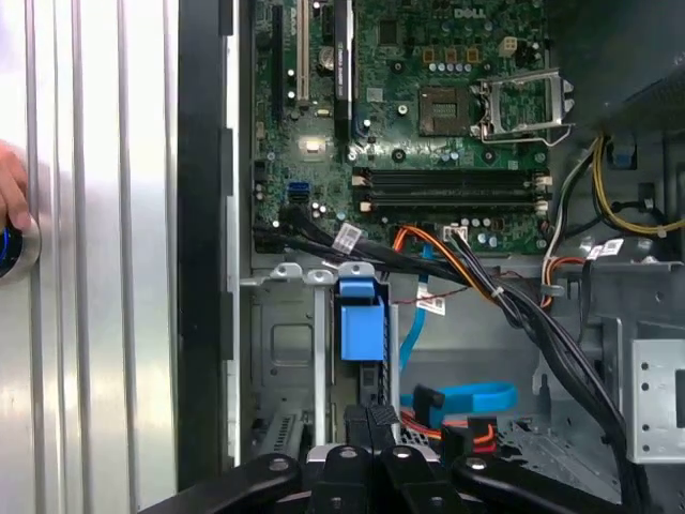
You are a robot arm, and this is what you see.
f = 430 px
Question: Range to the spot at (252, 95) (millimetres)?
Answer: 350

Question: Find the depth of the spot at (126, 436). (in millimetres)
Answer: 360

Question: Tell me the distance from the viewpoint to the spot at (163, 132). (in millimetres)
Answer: 367

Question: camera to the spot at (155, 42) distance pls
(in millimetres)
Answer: 367

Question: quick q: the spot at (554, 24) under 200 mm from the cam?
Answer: no

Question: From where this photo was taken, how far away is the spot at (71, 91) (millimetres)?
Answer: 364

